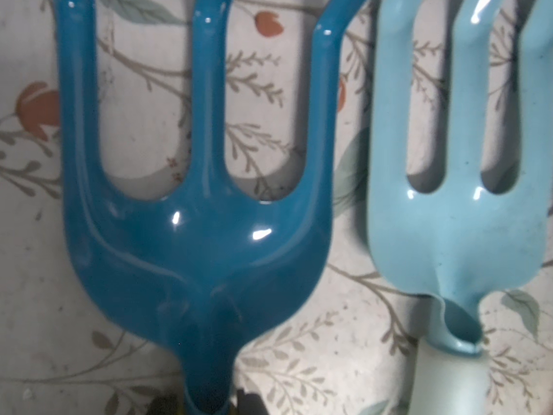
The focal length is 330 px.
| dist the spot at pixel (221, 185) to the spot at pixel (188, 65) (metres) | 0.03 |
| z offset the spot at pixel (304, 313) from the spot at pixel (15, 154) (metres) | 0.04 |
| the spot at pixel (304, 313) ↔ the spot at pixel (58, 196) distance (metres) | 0.08 |
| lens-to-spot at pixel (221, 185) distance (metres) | 0.09 |
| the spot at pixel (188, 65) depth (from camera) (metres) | 0.08 |
